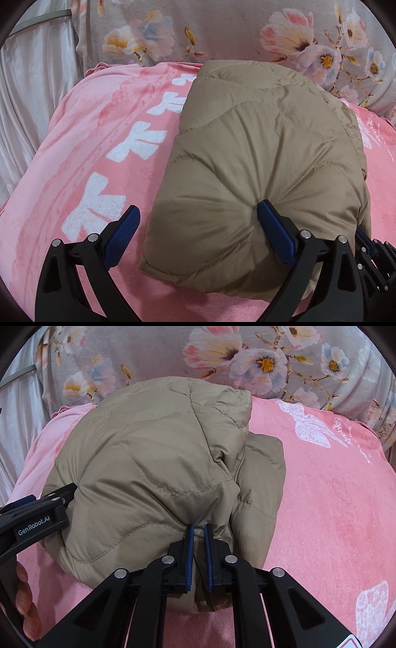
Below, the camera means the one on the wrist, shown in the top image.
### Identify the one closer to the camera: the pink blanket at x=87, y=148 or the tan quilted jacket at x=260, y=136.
The tan quilted jacket.

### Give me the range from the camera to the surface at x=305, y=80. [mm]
Approx. 160 mm.

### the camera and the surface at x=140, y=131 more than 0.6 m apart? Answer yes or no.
No.

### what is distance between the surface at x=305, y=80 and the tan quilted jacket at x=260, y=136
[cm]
Approx. 16.6 cm.

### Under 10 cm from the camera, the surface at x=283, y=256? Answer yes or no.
Yes.

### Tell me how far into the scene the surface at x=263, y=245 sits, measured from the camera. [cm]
Approx. 7.7 cm.

